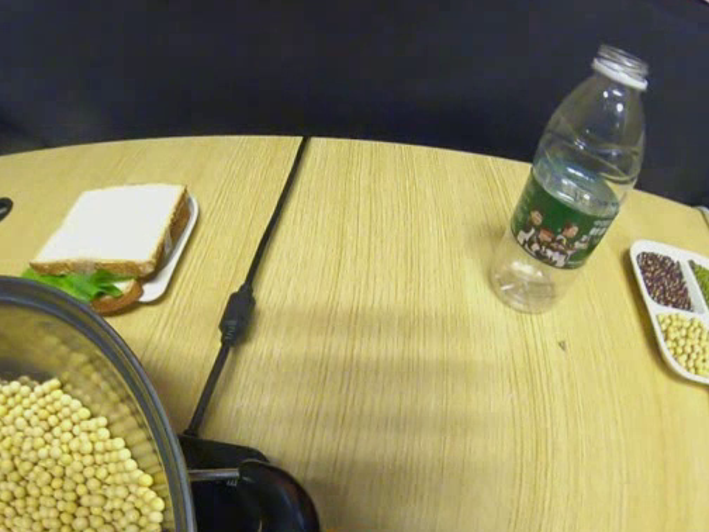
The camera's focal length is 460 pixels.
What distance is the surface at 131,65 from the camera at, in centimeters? 40 cm
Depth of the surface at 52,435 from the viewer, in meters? 0.17 m
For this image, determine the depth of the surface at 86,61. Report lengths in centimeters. 39 cm
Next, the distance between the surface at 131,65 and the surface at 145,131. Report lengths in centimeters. 10 cm
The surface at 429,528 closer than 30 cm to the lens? yes
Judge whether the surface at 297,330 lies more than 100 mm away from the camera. yes
